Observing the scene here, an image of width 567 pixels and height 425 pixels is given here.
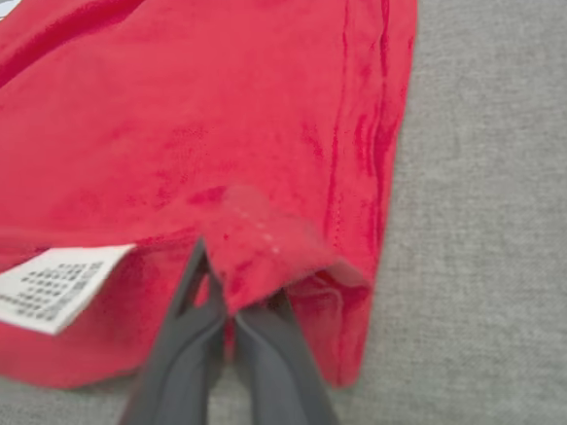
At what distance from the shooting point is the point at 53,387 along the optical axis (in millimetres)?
147

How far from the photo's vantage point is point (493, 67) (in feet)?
0.577

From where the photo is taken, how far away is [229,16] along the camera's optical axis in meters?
0.230

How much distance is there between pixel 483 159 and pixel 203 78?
11.8 cm

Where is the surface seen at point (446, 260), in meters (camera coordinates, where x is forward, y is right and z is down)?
(0.138, 0.045, 0.013)

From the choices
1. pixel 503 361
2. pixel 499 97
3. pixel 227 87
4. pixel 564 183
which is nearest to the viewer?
pixel 503 361

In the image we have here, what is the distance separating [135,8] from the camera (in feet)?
0.879

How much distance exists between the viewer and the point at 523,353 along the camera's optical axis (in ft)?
0.396

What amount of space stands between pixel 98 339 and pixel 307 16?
16.3 cm

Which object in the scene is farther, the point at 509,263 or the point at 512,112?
the point at 512,112

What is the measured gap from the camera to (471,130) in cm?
16.1

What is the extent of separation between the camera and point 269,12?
22.5 centimetres

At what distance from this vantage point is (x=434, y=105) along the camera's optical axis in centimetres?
17.2

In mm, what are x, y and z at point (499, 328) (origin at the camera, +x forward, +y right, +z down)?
(125, 54, 29)

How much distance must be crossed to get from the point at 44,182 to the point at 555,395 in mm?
195

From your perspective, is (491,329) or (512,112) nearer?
(491,329)

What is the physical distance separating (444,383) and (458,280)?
0.093ft

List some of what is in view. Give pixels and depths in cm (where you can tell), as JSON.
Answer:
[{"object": "white care label", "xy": [40, 288]}, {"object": "garment", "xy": [102, 117], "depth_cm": 20.8}]
